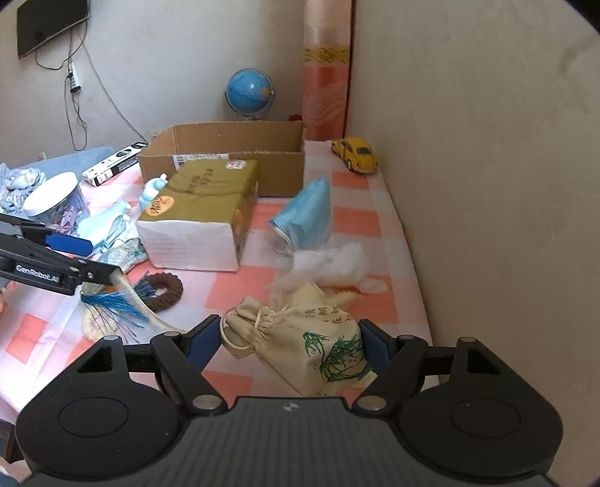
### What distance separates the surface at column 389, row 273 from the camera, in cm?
About 26.3 cm

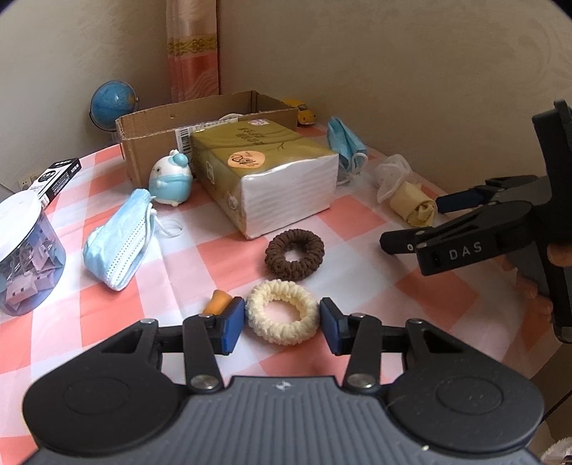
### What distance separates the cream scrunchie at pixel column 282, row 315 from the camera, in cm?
About 15.5 cm

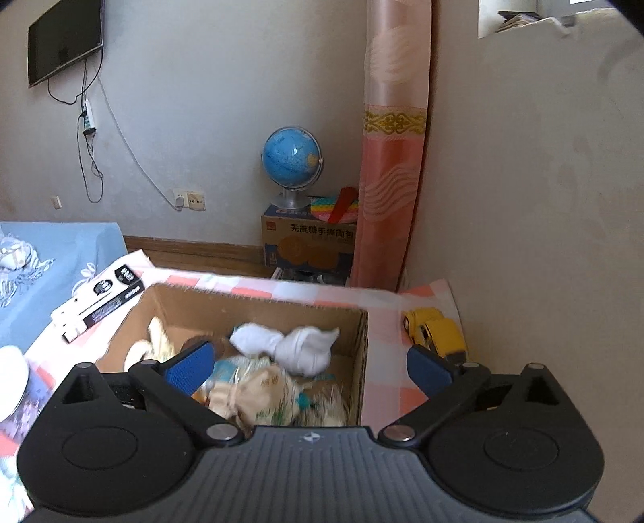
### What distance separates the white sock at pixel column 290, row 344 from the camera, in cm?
About 27.1 cm

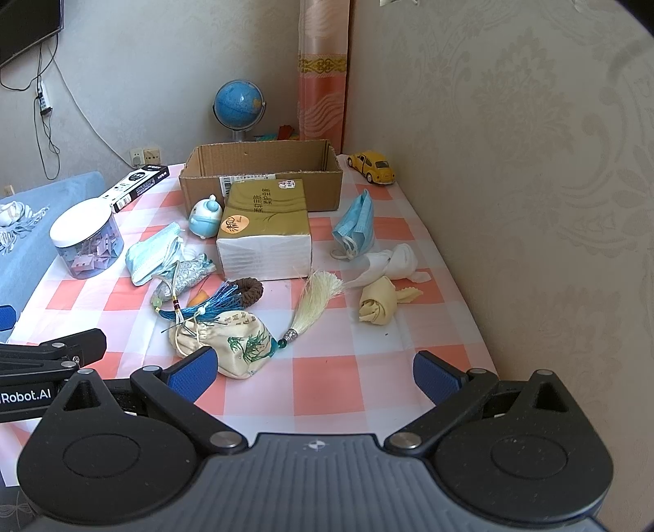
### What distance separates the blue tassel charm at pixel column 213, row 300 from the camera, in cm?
About 28.3 cm

